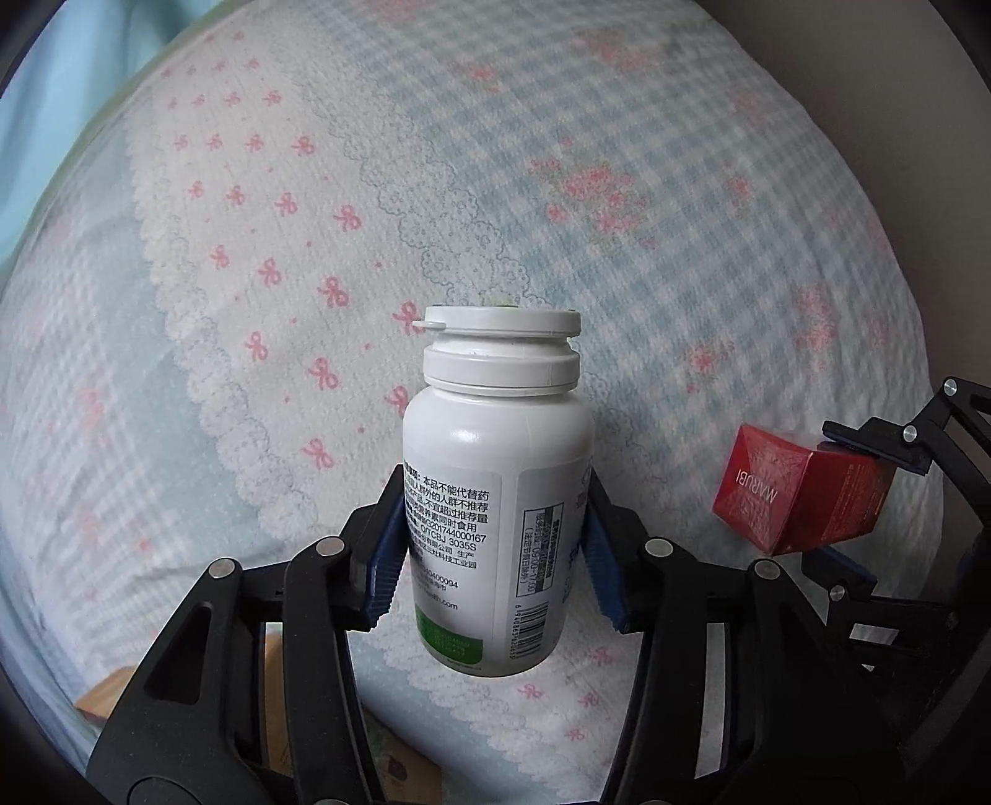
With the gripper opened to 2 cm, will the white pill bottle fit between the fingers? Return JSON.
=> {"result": false}
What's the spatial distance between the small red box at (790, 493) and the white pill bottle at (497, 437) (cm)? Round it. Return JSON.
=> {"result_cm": 11}
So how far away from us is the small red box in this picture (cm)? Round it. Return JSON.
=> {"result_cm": 10}
